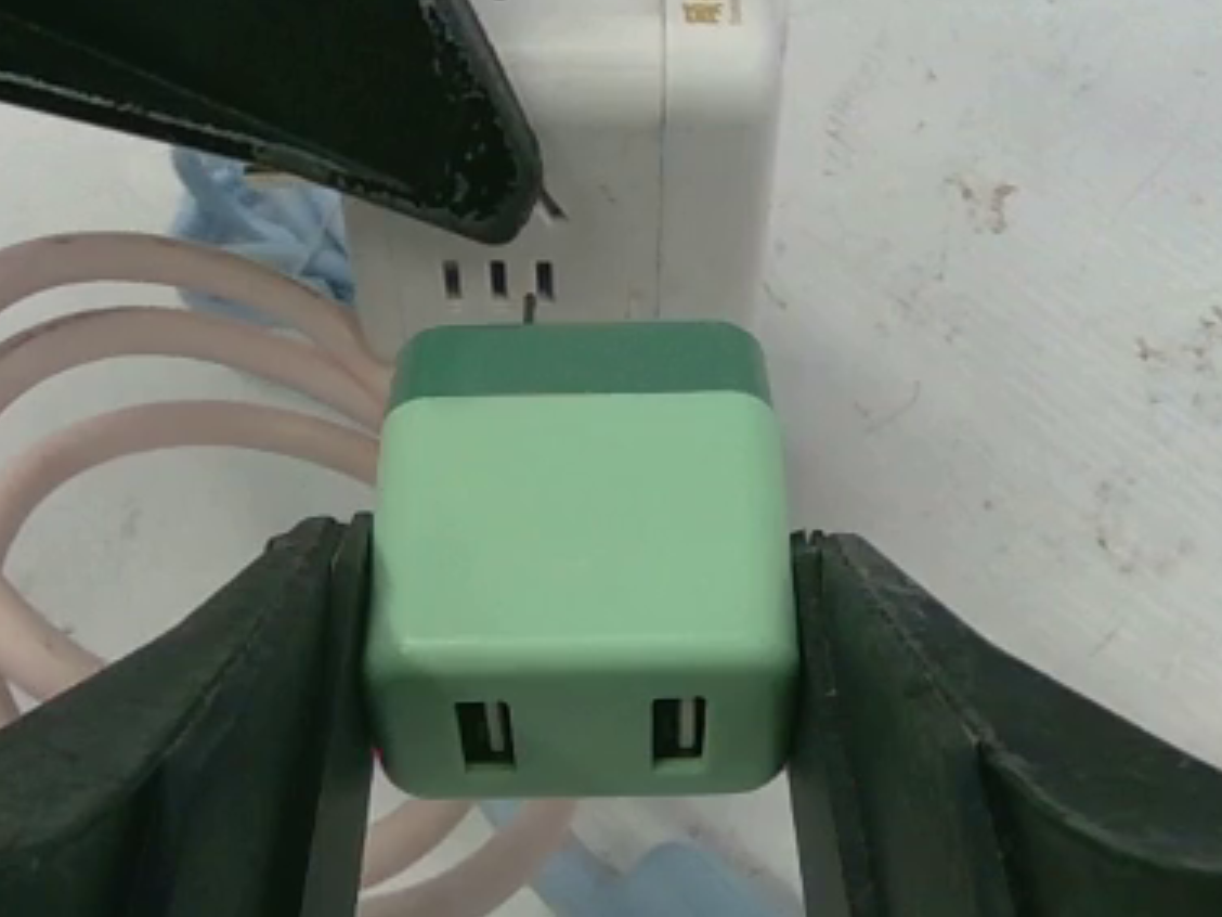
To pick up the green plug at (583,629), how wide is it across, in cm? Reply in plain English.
Measured across, the green plug at (583,629) comes to 3.8 cm.

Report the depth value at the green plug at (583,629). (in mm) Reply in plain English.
The camera sees the green plug at (583,629) at a depth of 125 mm.

